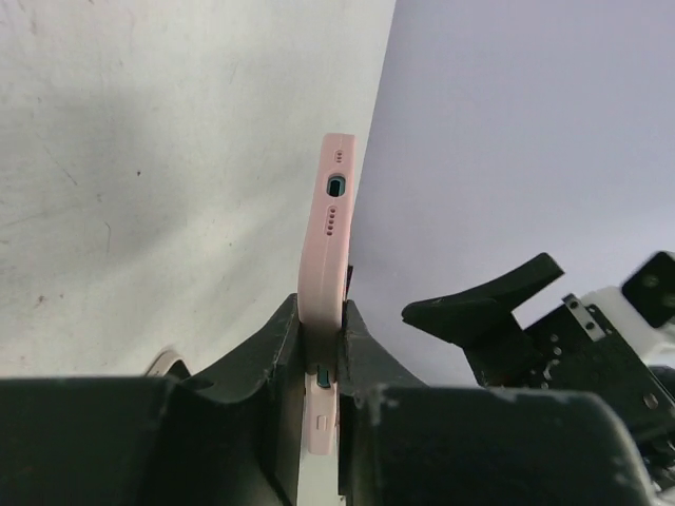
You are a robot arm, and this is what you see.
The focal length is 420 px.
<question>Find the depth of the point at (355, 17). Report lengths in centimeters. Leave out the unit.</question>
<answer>48.7</answer>
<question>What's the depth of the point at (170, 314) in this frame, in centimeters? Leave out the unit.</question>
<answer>30.8</answer>
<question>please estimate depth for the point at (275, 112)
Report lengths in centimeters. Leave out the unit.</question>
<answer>37.0</answer>
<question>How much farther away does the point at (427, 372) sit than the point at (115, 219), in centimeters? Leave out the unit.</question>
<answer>70.3</answer>
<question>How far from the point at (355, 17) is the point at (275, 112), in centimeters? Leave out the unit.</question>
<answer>20.9</answer>
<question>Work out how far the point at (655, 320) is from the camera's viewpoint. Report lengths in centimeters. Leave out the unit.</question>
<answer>25.5</answer>
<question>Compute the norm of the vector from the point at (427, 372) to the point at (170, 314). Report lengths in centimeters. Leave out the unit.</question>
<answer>73.8</answer>
